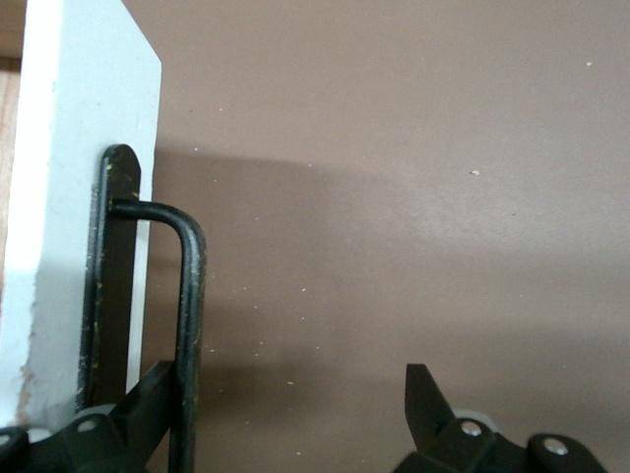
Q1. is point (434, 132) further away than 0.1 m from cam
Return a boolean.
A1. True

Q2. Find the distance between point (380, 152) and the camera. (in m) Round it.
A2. 0.30 m

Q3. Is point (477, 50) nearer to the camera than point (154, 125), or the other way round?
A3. Point (154, 125)

